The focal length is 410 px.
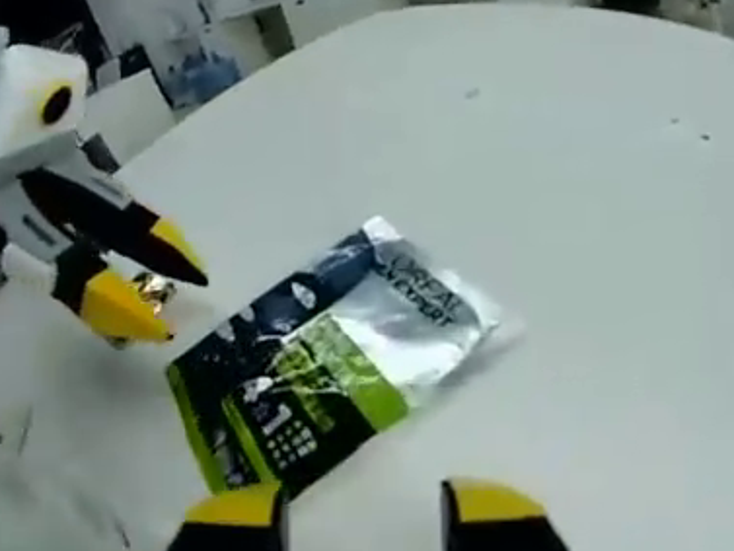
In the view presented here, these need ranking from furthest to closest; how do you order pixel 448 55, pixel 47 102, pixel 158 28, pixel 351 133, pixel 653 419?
pixel 158 28, pixel 448 55, pixel 351 133, pixel 47 102, pixel 653 419

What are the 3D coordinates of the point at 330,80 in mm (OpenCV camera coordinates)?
(-49, -263, 505)

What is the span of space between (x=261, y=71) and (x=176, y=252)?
1.934ft

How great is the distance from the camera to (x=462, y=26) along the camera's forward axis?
0.60m

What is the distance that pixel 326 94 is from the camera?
18.25 inches

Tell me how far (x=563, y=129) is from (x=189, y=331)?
1.014ft

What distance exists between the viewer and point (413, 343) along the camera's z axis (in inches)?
7.22

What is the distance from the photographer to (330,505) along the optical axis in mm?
140

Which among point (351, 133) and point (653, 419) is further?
point (351, 133)

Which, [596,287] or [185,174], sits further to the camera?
[185,174]

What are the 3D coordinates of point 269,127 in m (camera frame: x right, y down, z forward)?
(-0.110, -0.169, 0.435)

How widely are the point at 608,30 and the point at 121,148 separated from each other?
197.3 centimetres

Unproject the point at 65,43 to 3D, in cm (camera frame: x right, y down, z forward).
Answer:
(-360.4, -287.4, 331.8)

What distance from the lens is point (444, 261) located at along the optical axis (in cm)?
21.6

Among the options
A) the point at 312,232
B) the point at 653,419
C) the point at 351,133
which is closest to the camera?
the point at 653,419

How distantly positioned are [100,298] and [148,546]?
12.0cm

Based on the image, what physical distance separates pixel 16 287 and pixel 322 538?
0.52 metres

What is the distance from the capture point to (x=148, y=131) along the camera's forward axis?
175.0cm

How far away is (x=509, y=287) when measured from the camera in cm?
19.3

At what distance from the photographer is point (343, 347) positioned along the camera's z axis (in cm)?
19.0

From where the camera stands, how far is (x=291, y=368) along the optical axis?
0.620ft

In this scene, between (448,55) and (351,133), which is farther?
(448,55)

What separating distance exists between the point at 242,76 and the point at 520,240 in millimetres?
3550
